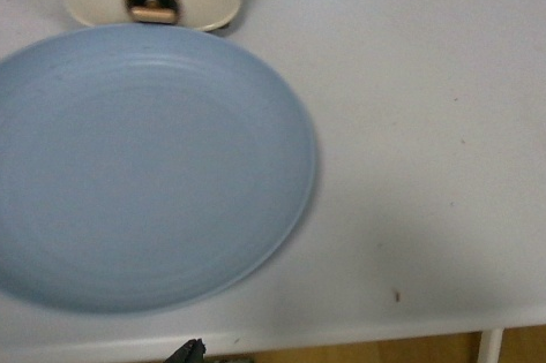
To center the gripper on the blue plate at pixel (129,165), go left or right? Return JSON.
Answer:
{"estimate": "left"}
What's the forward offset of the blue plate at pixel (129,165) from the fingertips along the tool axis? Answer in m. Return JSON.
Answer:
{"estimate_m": 0.211}
